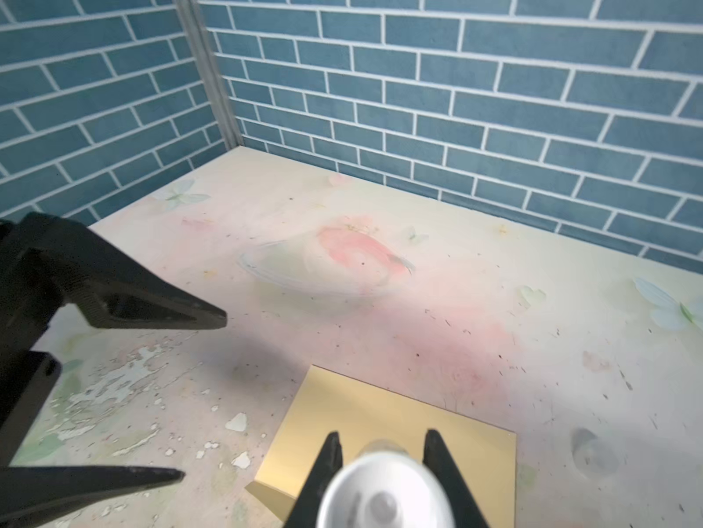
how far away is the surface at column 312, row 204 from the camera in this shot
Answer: 579 mm
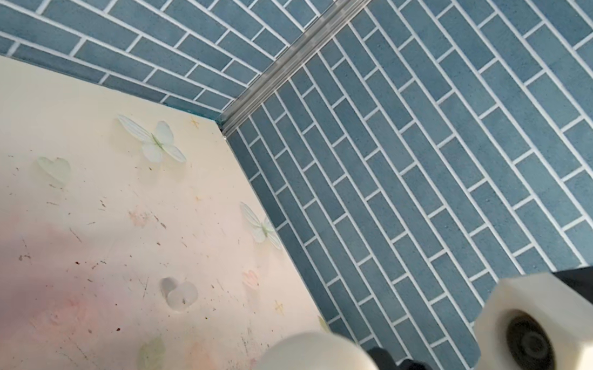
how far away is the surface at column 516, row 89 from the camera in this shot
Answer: 608 mm
